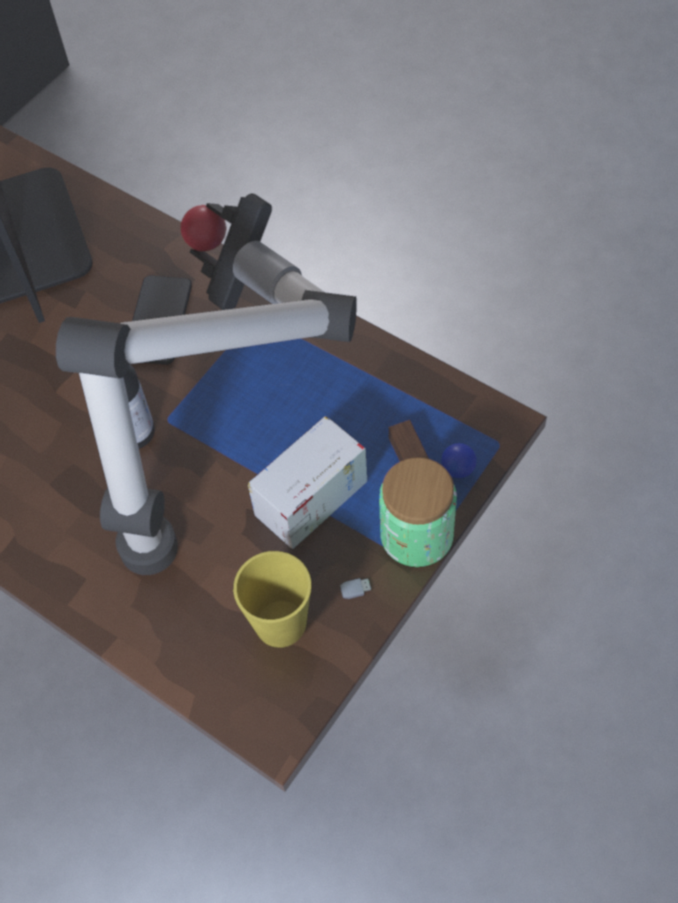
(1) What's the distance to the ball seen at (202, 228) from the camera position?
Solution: 142 cm
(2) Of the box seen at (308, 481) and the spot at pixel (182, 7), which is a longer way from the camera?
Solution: the spot at pixel (182, 7)
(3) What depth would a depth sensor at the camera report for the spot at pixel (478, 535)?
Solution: 212 cm
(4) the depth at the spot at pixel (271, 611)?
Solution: 137 cm
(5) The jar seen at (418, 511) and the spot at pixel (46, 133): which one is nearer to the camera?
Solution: the jar seen at (418, 511)
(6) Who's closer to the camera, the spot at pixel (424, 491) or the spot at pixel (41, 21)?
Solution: the spot at pixel (424, 491)
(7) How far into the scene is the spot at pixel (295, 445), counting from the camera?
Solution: 139 cm
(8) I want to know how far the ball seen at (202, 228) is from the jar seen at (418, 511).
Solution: 44 cm
